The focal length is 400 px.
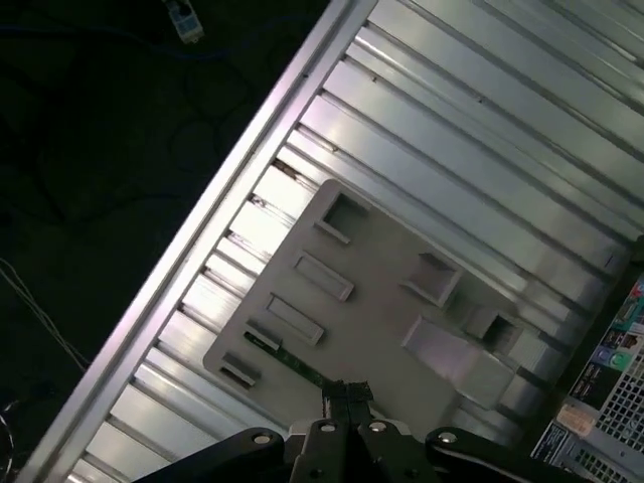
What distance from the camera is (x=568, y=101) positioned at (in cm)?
38.0

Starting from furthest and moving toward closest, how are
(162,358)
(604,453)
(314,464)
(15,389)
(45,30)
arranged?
(15,389)
(45,30)
(162,358)
(604,453)
(314,464)

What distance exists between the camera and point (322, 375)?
357 millimetres

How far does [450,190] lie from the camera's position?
0.375 m

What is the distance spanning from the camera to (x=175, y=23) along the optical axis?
1161 mm

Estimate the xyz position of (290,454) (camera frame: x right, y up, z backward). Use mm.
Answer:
(-9, -57, -109)

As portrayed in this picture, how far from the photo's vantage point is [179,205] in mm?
1173

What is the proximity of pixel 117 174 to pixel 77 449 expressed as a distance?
0.982 meters

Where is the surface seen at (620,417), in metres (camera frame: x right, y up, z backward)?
(0.229, -0.131, -0.301)

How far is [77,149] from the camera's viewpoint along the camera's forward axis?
3.818 ft

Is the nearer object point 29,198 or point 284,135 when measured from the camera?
point 284,135

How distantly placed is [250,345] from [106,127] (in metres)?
1.087

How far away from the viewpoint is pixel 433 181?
0.375 m

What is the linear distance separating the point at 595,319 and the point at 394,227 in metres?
0.199

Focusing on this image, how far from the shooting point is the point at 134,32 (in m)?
1.168

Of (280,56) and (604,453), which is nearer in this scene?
(604,453)

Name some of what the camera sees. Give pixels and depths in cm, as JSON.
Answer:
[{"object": "ribs", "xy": [483, 132], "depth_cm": 37.8}]

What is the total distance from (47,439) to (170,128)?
99.5 cm
